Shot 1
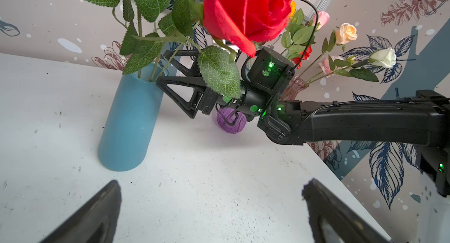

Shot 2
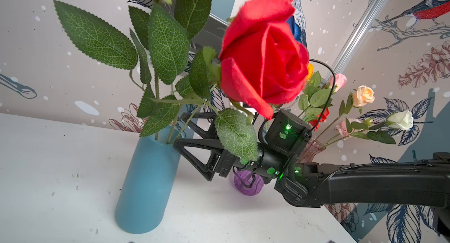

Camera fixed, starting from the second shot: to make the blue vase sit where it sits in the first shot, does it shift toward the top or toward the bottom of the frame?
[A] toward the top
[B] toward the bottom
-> A
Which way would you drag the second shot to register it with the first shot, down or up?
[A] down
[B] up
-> B
